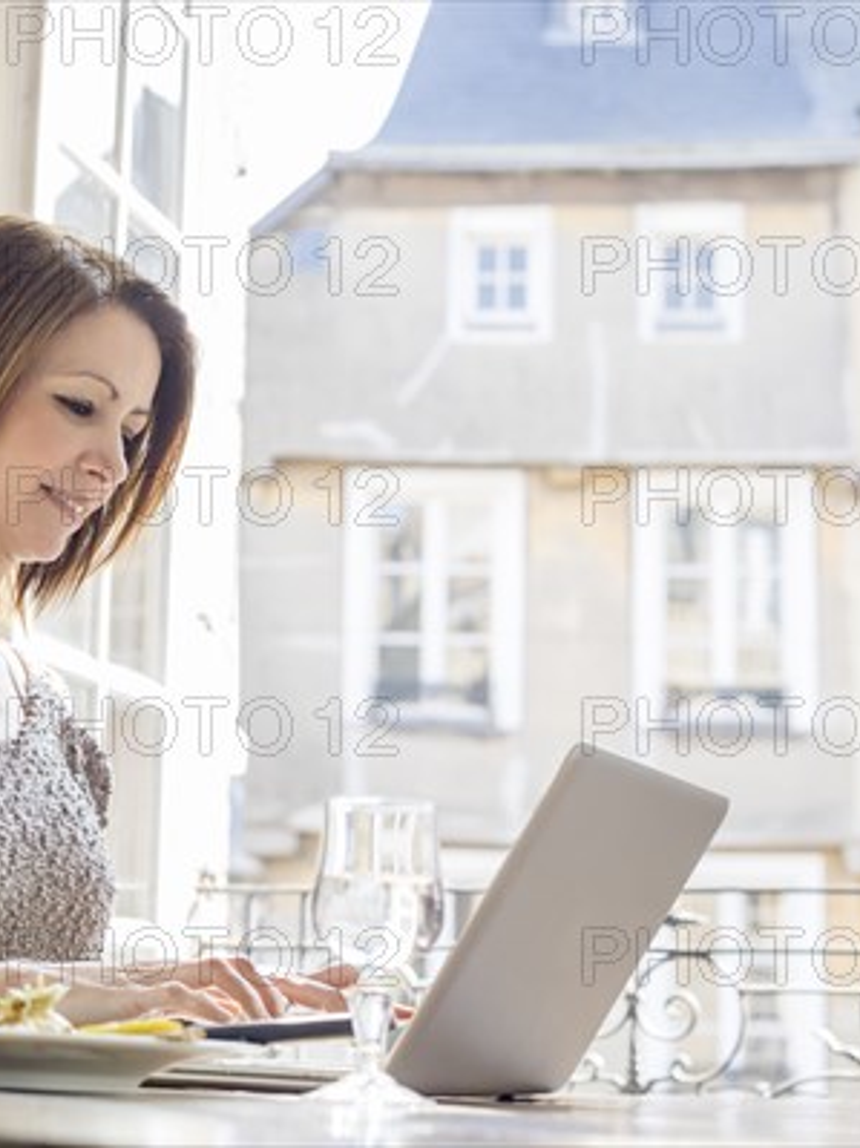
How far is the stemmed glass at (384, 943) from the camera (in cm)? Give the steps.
Edge pixels: (386, 798), (357, 1104)
Real size ~ 15.5 cm
Apparent size = sqrt((386 - 357)**2 + (1104 - 798)**2) = 307 px
Focal length ~ 2210 px
Distance = focal length * real size / apparent size = 2210 * 15.5 / 307 = 111.6 cm
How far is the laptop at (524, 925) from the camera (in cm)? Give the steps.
Edge pixels: (157, 1081), (727, 808)
Real size ~ 32.6 cm
Apparent size = sqrt((727 - 157)**2 + (1081 - 808)**2) = 632 px
Distance = focal length * real size / apparent size = 2210 * 32.6 / 632 = 114.0 cm
